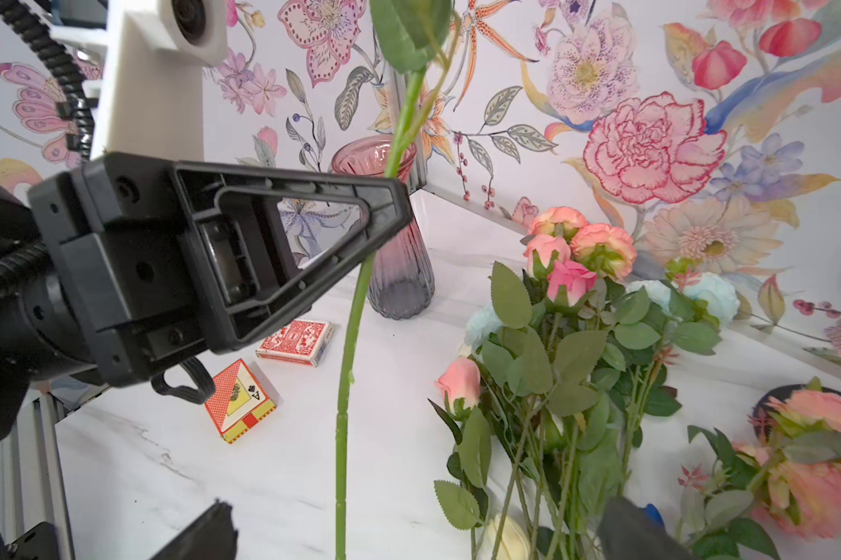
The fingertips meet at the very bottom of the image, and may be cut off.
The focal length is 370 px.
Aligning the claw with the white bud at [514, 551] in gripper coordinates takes 0.082 m to the right and 0.217 m down.
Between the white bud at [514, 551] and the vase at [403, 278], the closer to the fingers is the white bud.
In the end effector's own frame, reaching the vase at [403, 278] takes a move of 0.020 m to the left, 0.090 m down and 0.409 m forward.
